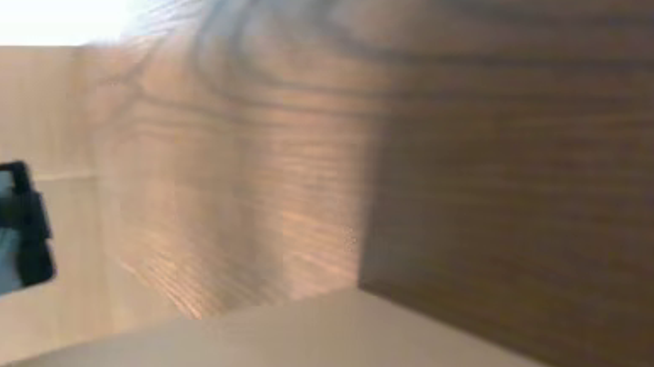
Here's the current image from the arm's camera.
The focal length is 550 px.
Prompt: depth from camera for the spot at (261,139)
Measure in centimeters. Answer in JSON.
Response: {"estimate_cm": 38.1}

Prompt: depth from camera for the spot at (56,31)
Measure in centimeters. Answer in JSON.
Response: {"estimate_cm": 79.9}

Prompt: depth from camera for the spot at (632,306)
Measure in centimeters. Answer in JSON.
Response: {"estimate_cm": 17.8}

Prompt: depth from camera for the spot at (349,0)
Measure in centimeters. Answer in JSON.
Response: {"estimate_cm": 28.5}

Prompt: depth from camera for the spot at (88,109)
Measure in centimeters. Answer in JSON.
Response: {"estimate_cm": 88.2}

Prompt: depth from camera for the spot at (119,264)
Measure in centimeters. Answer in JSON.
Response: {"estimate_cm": 81.0}

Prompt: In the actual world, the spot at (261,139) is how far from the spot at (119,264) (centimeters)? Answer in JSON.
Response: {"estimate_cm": 53.1}

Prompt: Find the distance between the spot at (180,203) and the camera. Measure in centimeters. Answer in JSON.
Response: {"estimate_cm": 53.8}

